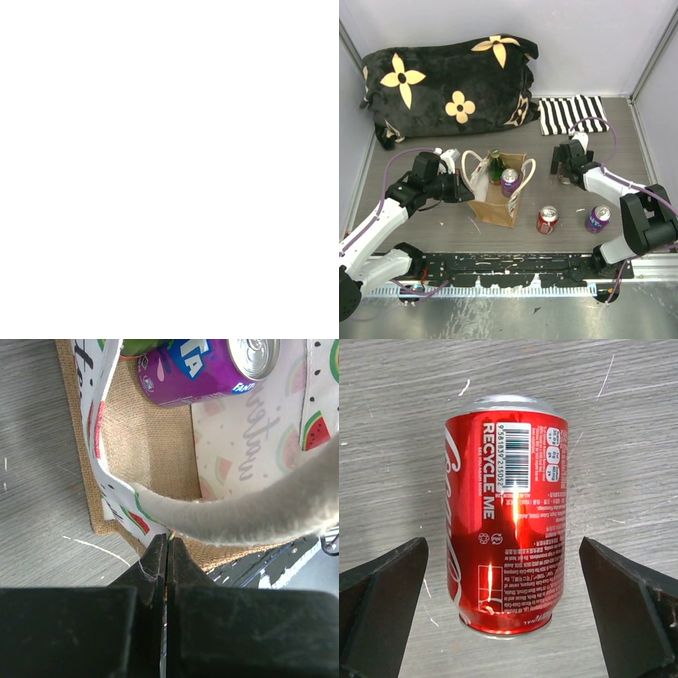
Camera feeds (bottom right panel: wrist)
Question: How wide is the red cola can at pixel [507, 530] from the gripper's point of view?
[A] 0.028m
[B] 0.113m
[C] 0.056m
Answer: [C] 0.056m

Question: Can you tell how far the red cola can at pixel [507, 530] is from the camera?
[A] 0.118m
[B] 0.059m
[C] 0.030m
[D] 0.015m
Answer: [A] 0.118m

